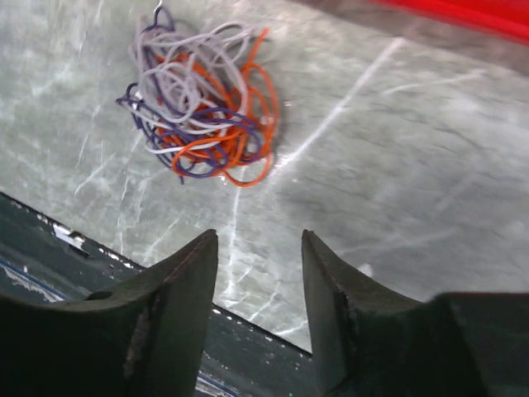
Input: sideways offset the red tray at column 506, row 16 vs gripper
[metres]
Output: It comes to 0.092m right.
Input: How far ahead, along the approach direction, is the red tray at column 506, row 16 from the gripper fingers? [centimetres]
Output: Roughly 4.6cm.
